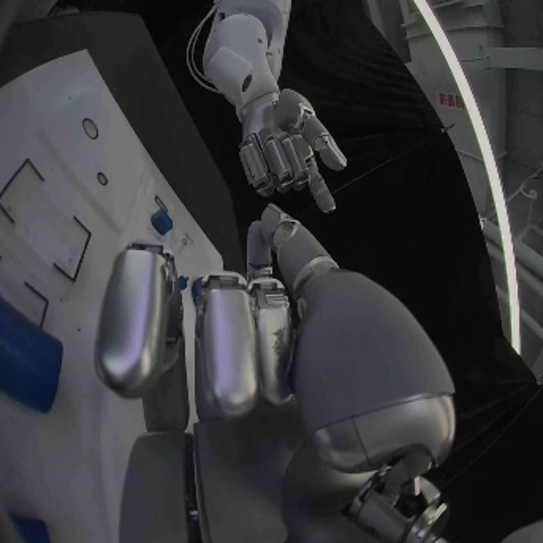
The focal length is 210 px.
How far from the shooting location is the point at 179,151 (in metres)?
0.409

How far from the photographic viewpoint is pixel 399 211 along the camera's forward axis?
0.839 meters

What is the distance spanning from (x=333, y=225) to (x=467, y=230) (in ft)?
2.383

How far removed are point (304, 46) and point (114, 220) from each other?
3.917 ft

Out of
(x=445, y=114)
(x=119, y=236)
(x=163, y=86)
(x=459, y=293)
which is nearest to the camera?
(x=119, y=236)

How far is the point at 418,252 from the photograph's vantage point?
0.828 meters

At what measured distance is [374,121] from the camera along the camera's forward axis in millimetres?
889

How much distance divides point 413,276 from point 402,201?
28.3cm

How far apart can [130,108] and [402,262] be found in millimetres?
1012

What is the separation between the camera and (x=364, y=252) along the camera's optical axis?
2.804 feet

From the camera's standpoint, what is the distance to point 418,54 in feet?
6.075

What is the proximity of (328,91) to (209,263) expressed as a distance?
95.8 cm

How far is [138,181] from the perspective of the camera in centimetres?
23.4

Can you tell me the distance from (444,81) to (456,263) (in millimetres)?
2444

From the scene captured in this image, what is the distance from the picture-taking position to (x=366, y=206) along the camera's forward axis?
0.866 m

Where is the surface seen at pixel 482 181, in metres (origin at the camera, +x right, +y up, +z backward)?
(2.379, 0.856, -1.587)

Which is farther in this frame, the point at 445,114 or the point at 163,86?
the point at 445,114

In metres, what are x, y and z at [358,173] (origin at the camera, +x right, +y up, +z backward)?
(0.394, 0.366, -0.889)

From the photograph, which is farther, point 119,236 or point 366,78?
point 366,78

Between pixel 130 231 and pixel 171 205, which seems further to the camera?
pixel 171 205

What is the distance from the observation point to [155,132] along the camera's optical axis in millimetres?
324

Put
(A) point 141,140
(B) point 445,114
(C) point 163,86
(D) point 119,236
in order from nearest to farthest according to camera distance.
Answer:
1. (D) point 119,236
2. (A) point 141,140
3. (C) point 163,86
4. (B) point 445,114

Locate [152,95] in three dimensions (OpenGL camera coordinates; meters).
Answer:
(-0.250, 0.281, -0.347)
